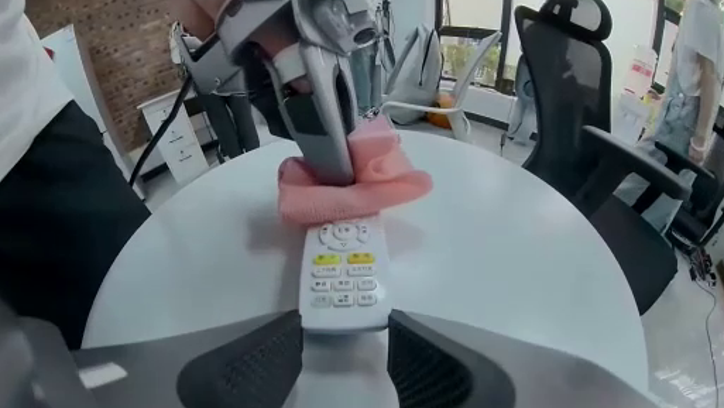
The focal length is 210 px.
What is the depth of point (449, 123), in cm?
86.2
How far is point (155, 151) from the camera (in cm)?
165.2
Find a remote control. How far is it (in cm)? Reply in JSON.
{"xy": [346, 268], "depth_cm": 12.2}
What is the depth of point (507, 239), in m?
0.154
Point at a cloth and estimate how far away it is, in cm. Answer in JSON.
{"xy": [387, 180], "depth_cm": 14.8}
